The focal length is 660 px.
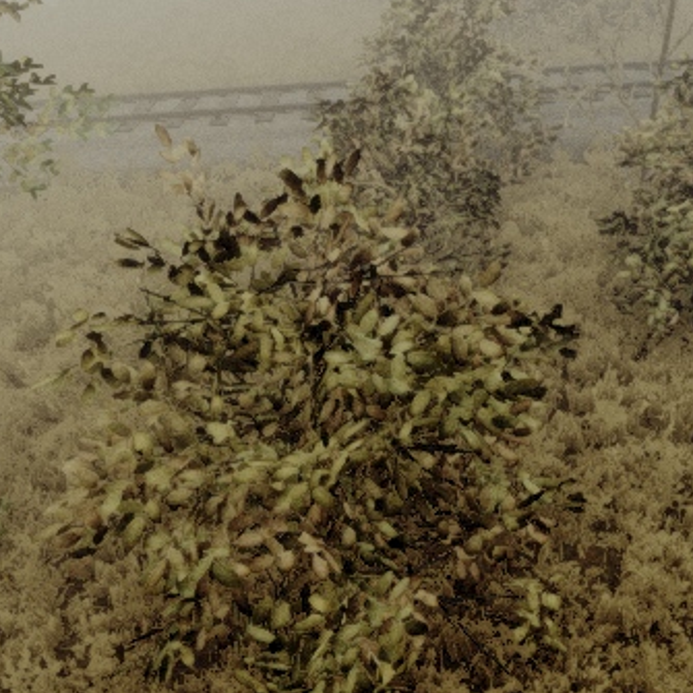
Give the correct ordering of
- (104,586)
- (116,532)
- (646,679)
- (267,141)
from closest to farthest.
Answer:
(116,532), (646,679), (104,586), (267,141)

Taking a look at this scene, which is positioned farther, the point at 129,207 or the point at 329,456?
the point at 129,207

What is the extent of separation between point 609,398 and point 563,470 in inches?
47.4

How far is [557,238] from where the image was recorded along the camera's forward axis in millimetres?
9785

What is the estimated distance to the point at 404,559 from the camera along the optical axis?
576 cm

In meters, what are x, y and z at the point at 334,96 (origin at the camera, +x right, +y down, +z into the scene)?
(-0.25, -5.90, 15.32)

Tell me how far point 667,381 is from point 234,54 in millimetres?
16893

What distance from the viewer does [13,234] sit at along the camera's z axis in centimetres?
1205

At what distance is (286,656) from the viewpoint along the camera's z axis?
3464 millimetres

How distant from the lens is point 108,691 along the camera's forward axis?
516cm

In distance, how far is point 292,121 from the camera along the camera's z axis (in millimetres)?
14105

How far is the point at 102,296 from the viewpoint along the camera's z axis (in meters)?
9.17

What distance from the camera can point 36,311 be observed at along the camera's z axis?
30.8 feet

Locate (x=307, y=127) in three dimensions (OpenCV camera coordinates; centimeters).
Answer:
(-79, -466, 1387)

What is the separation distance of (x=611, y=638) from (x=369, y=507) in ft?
9.75

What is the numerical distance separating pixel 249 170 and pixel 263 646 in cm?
882

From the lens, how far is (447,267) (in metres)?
8.71

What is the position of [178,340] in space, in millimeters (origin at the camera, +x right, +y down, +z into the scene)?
(-1038, -51, 4266)

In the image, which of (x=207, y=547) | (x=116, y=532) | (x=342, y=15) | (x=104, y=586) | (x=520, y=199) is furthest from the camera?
(x=342, y=15)

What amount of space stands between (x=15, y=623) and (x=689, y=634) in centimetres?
564

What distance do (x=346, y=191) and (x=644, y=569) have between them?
154 inches

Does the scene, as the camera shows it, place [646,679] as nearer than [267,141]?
Yes
